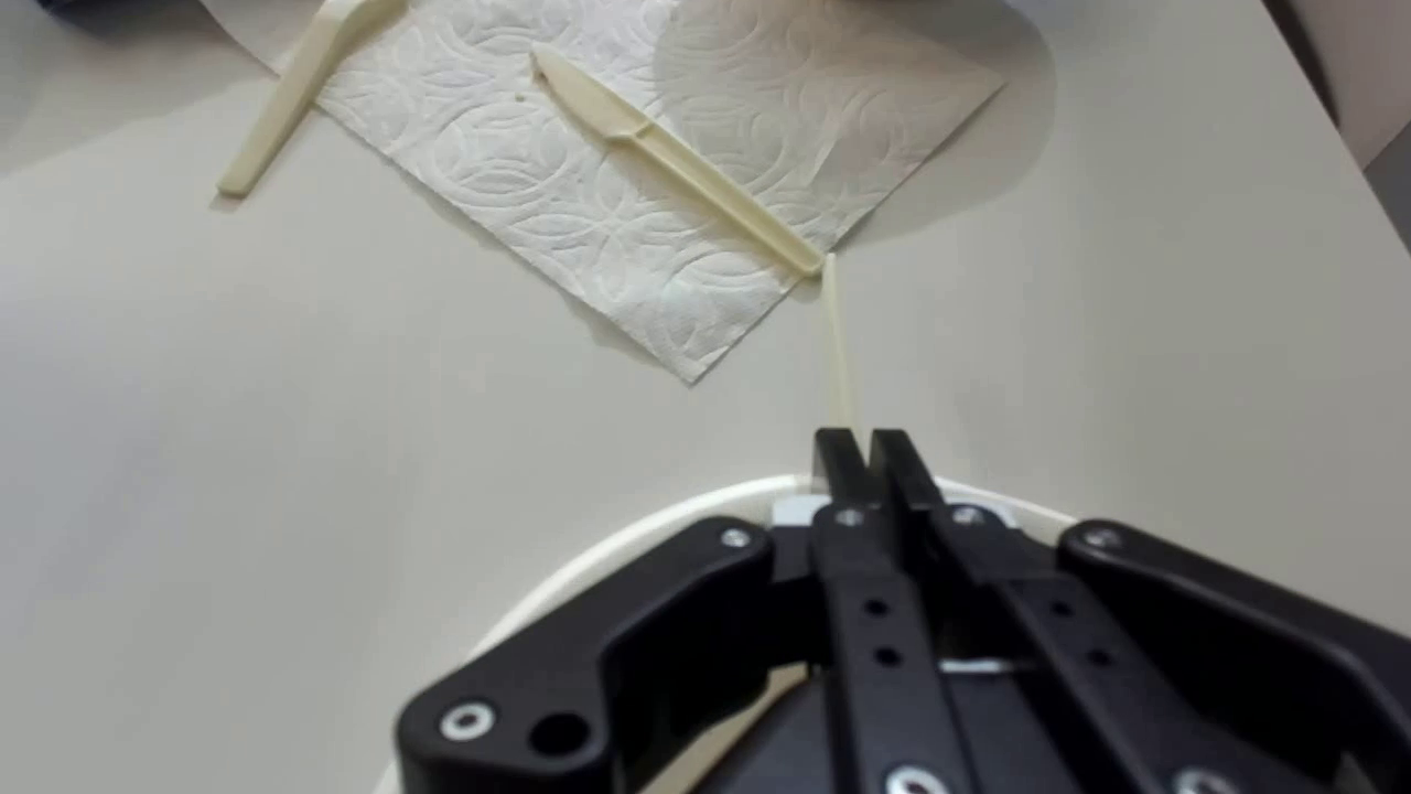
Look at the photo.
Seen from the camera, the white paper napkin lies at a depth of 0.293m.
